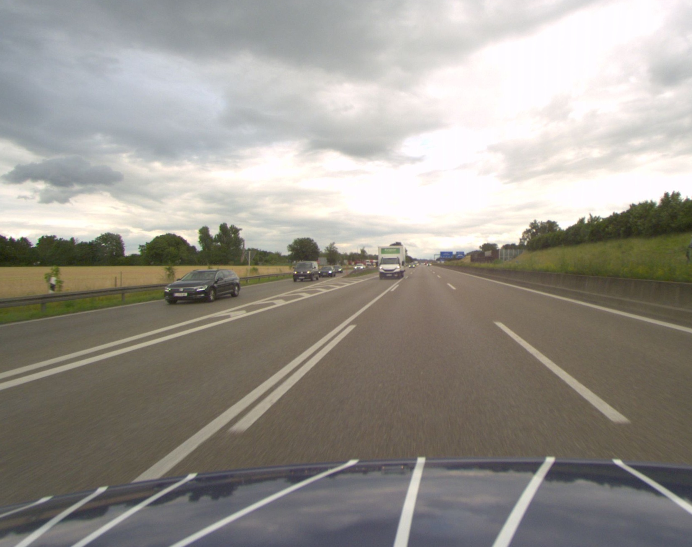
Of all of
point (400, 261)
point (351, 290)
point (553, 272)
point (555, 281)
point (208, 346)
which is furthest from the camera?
point (400, 261)

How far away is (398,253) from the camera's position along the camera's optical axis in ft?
127

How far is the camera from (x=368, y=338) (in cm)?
865

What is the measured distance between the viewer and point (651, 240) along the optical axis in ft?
185

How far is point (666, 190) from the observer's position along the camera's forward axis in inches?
2177

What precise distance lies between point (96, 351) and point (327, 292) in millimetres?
14304

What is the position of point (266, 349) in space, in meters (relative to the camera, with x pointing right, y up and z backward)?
(-1.46, -1.52, -8.15)

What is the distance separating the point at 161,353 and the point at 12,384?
2.05 m

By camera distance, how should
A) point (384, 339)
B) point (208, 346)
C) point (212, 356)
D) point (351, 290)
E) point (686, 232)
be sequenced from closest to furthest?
point (212, 356), point (384, 339), point (208, 346), point (351, 290), point (686, 232)

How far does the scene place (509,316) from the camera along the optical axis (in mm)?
10513

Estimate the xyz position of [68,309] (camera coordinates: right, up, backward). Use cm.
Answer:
(-1086, -147, -1817)

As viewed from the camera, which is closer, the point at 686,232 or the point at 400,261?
the point at 400,261

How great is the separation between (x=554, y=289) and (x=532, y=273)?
182 inches

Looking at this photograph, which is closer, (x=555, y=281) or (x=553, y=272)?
(x=555, y=281)

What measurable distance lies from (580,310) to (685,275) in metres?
3.42

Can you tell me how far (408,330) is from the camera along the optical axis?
30.3ft

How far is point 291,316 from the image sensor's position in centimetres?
1316

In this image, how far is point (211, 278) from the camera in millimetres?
19751

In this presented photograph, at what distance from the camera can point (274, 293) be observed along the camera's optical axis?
23.9m

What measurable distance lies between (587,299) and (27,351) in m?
15.6

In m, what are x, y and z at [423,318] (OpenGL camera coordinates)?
(2.36, -1.33, -11.05)

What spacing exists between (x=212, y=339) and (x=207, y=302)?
8.99 metres

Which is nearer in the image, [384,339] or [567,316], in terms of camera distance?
[384,339]
